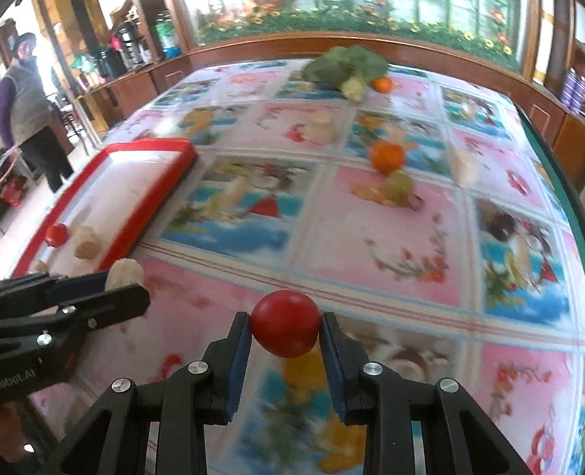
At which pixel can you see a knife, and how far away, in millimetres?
I can't see the knife here.
Any red tomato in view? True or false?
True.
Does the photo show a green fruit? True or false?
True.
Length of the straight line joining the leafy vegetable located at (344, 70) and point (336, 221), in millimetres?
264 mm.
